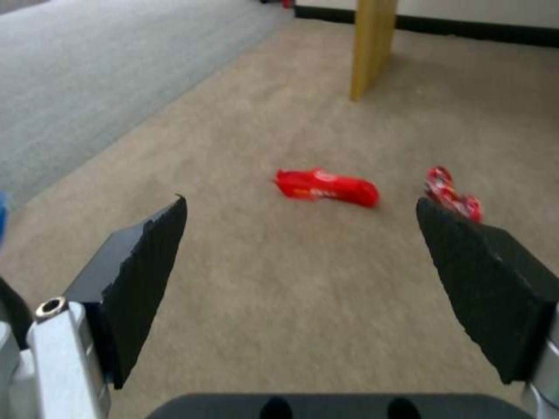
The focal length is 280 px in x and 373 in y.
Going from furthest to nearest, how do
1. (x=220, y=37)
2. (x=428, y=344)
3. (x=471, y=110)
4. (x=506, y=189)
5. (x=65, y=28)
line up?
(x=65, y=28) → (x=220, y=37) → (x=471, y=110) → (x=506, y=189) → (x=428, y=344)

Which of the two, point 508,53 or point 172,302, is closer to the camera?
point 172,302

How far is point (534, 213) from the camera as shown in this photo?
0.533m

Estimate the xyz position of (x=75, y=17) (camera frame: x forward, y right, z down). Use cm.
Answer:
(195.2, -144.0, -101.5)

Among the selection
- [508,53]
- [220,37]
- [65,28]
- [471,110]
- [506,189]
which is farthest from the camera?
[65,28]

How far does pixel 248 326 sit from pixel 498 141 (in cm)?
70.0

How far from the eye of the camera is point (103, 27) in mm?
1708

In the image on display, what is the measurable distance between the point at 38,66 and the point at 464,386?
1845mm

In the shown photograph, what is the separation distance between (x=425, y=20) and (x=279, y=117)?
0.831 meters

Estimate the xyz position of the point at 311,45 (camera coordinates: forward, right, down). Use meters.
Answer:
(1.222, 0.140, -0.538)

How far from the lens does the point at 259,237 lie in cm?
54.9

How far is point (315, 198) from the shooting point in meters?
0.600

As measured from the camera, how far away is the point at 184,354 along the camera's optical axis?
16.38 inches

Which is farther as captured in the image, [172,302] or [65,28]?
[65,28]

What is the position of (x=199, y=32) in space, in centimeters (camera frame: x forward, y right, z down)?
(148.5, -42.8, -70.6)

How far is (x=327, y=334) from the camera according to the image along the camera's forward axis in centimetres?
41.8

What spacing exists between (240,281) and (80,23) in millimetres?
2110

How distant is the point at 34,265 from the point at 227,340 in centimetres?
42.8

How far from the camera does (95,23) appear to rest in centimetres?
181.0

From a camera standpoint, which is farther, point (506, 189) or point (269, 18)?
point (269, 18)

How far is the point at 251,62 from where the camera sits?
114.5 centimetres

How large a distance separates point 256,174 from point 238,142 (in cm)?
13.3

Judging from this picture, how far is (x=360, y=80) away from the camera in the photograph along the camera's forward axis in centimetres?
84.5
